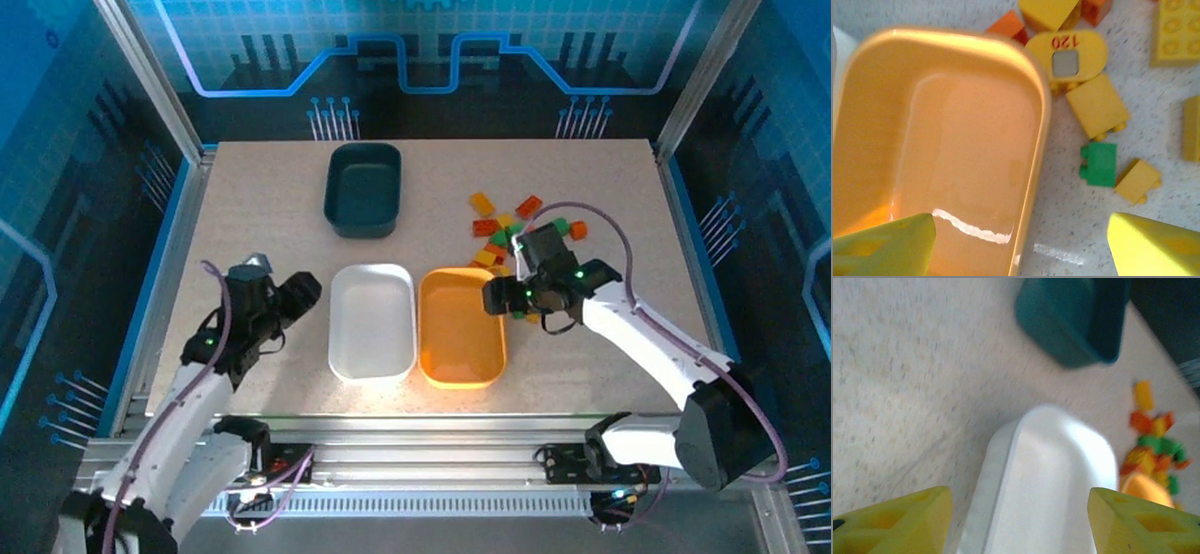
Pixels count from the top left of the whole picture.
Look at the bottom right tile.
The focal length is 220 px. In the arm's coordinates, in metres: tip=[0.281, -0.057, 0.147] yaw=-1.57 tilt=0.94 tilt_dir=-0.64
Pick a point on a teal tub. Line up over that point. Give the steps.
Teal tub: pixel (1074, 318)
Going straight down, the gripper lands at: (921, 481)
Offset right in the image ≈ 0.211 m
Offset up in the image ≈ 0.255 m
Image right, in the arm's axes = (cos(yaw), sin(yaw)) = (cos(-1.57), sin(-1.57)) = (0.001, -1.000)
Image up, in the arm's axes = (-sin(yaw), cos(yaw)) = (1.000, 0.001)
Move = offset right × image right + offset up × image up = 0.211 × (0.001, -1.000) + 0.255 × (1.000, 0.001) = (0.255, -0.211) m
Goal = tip + move = (0.281, -0.057) + (0.255, -0.211) = (0.536, -0.268) m
Distance to move = √(0.255² + (-0.211)²) = 0.331 m
Already lined up (within 0.02 m)? 0.331 ≥ 0.02, so no
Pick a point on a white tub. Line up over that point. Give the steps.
White tub: pixel (1045, 479)
Going straight down, the gripper lands at: (921, 481)
Offset right in the image ≈ 0.151 m
Offset up in the image ≈ -0.001 m
Image right, in the arm's axes = (cos(yaw), sin(yaw)) = (cos(-1.57), sin(-1.57)) = (0.001, -1.000)
Image up, in the arm's axes = (-sin(yaw), cos(yaw)) = (1.000, 0.001)
Move = offset right × image right + offset up × image up = 0.151 × (0.001, -1.000) + (-0.001) × (1.000, 0.001) = (-0.001, -0.151) m
Goal = tip + move = (0.281, -0.057) + (-0.001, -0.151) = (0.280, -0.208) m
Distance to move = √((-0.001)² + (-0.151)²) = 0.151 m
Already lined up (within 0.02 m)? 0.151 ≥ 0.02, so no
